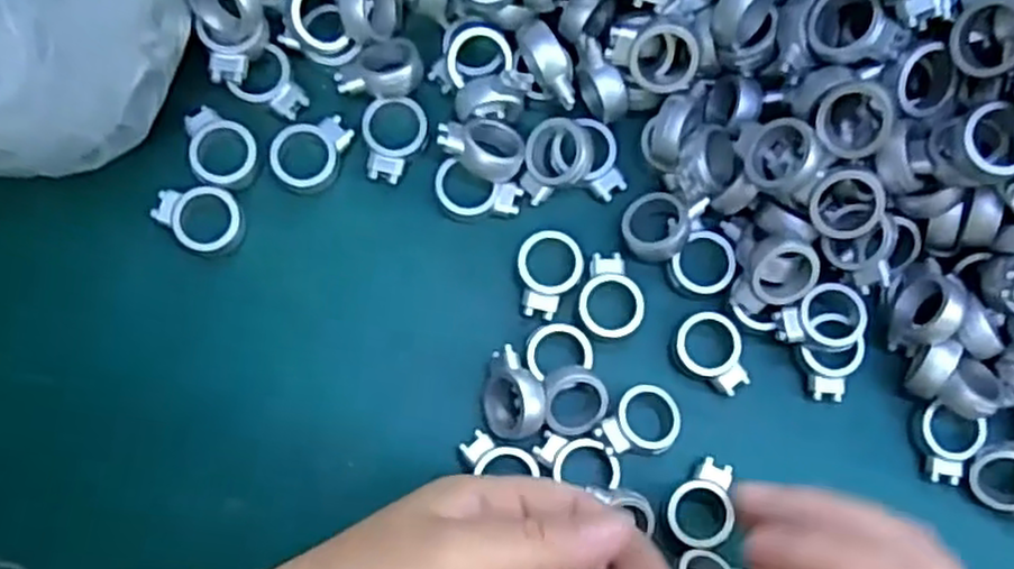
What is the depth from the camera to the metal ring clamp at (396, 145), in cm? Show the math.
Edge pixels: (395, 97), (395, 184)
True span across the view ≈ 3.4 cm
Span in the image = 184 - 97 = 87 px
Focal length ≈ 810 px
Distance = focal length * true span / span in the image = 810 * 3.4 / 87 = 31.7 cm
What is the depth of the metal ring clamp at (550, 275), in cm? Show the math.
Edge pixels: (548, 229), (548, 319)
True span across the view ≈ 3.5 cm
Span in the image = 319 - 229 = 90 px
Distance = focal length * true span / span in the image = 810 * 3.5 / 90 = 31.5 cm
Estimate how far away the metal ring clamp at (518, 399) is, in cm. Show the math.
Edge pixels: (509, 345), (509, 442)
True span across the view ≈ 3.7 cm
Span in the image = 442 - 345 = 97 px
Distance = focal length * true span / span in the image = 810 * 3.7 / 97 = 30.9 cm
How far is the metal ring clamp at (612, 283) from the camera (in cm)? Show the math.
Edge pixels: (613, 255), (613, 339)
True span across the view ≈ 3.3 cm
Span in the image = 339 - 255 = 84 px
Distance = focal length * true span / span in the image = 810 * 3.3 / 84 = 31.8 cm
